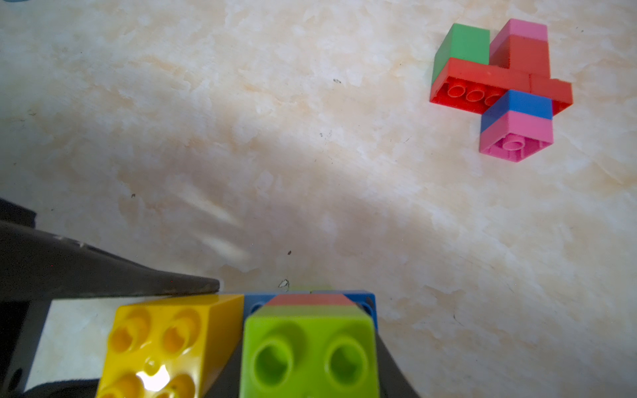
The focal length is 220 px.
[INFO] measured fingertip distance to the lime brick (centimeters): 4.8
